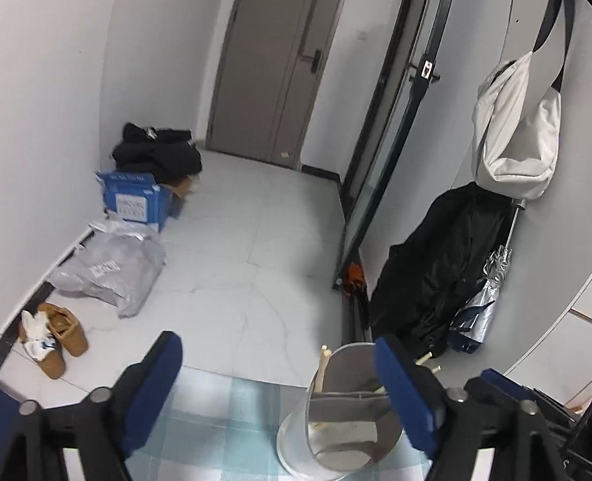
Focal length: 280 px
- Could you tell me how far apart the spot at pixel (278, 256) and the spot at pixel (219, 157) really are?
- roughly 134.9cm
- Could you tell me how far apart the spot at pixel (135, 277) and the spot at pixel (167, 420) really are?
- roughly 68.6cm
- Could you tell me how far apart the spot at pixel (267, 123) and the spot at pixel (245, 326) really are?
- roughly 187.4cm
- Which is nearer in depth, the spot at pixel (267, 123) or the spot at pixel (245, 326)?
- the spot at pixel (245, 326)
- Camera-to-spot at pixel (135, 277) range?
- roughly 84.3cm
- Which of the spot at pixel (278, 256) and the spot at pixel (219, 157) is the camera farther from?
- the spot at pixel (219, 157)
